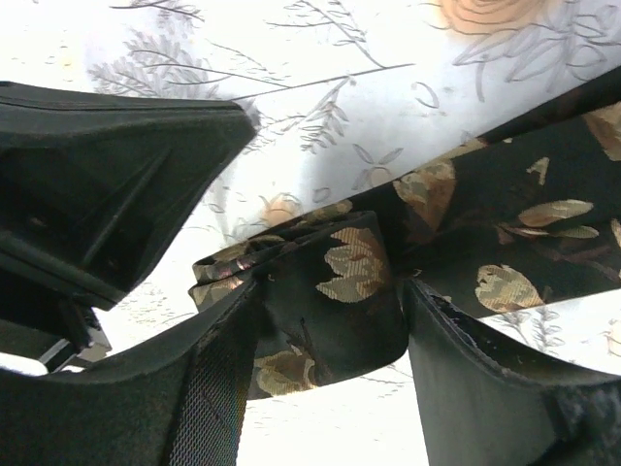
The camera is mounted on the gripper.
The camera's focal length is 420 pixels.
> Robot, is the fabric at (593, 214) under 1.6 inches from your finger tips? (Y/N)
N
